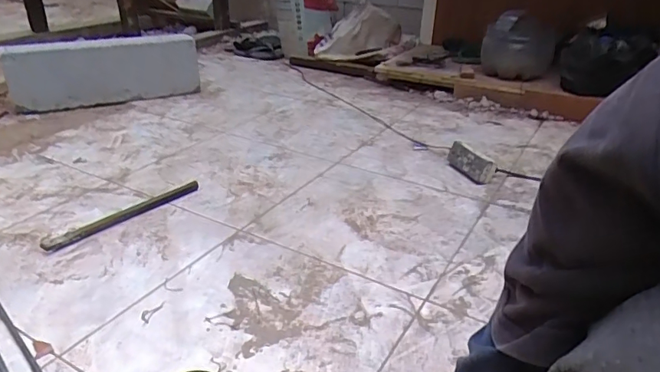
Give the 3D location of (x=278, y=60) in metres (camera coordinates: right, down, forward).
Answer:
(-0.245, -0.596, 2.344)

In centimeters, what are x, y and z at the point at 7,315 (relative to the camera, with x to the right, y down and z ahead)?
(-51.3, 20.6, 76.3)

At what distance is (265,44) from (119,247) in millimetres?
1844

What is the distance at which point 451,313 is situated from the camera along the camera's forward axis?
2.582 ft

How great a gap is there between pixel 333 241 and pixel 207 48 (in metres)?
1.918

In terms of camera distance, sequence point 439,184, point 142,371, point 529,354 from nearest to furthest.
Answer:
point 529,354 < point 142,371 < point 439,184

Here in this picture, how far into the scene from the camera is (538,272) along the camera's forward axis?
0.247m

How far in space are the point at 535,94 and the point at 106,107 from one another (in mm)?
1464

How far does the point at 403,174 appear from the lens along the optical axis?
1248 millimetres

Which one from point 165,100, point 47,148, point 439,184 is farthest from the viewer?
point 165,100

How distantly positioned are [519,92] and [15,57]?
1.644 meters

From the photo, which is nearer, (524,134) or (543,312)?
(543,312)

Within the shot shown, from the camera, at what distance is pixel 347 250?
933mm

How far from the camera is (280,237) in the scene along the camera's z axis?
0.983m

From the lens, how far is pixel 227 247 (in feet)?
3.084

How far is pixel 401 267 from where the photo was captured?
89.6cm

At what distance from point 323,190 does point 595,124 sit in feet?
3.050

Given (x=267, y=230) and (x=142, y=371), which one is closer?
(x=142, y=371)

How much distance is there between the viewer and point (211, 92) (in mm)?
1922

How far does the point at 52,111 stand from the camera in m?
1.641

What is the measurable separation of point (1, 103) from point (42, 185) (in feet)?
2.679

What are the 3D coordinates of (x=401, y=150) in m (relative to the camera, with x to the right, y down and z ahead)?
(0.202, -0.099, 1.382)

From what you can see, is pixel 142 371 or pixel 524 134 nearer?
pixel 142 371
